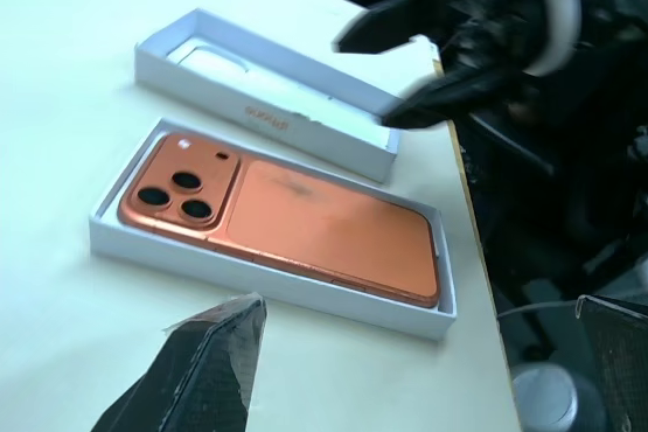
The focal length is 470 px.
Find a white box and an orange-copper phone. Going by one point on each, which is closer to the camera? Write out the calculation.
White box: pixel (116, 239), depth ≈ 19.5 cm
Orange-copper phone: pixel (206, 194), depth ≈ 22.7 cm
Compare the depths: 19.5 < 22.7
Closer to the camera: white box
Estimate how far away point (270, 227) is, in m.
0.229
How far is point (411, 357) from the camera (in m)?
0.228
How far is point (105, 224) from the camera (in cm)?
19.1
